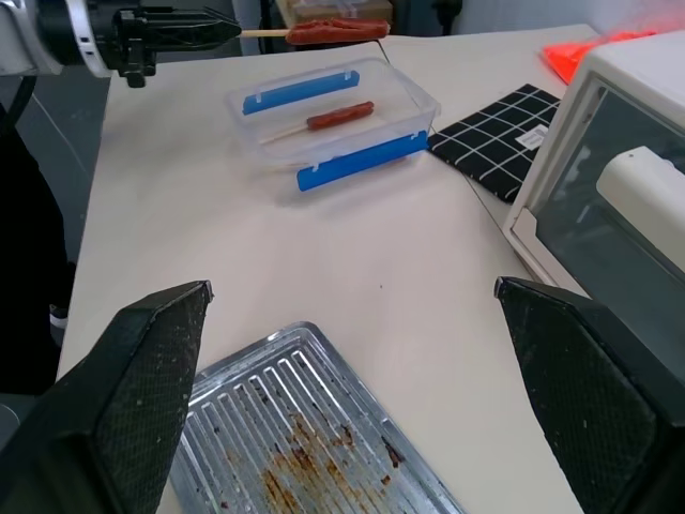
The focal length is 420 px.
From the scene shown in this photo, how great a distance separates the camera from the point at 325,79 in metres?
0.510

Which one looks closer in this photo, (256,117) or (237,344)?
(237,344)

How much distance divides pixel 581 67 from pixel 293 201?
280 millimetres

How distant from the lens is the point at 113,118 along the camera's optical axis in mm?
532

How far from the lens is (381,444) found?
0.955 feet

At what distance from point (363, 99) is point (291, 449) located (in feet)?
1.421

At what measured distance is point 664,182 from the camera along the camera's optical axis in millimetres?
214

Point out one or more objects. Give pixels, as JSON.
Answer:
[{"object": "clear box", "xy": [331, 118]}]

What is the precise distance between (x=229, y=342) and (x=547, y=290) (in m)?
0.299

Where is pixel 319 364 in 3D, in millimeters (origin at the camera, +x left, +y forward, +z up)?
(12, 331, -86)

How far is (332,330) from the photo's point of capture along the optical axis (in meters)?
0.355

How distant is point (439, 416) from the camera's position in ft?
1.012

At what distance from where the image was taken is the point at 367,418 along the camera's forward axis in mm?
303

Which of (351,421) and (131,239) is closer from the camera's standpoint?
(351,421)

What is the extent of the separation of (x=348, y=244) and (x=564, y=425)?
348 millimetres

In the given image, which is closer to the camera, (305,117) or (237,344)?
(237,344)

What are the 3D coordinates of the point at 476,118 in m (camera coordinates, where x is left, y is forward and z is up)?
(-0.183, 0.548, 0.177)

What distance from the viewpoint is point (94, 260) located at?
15.47 inches
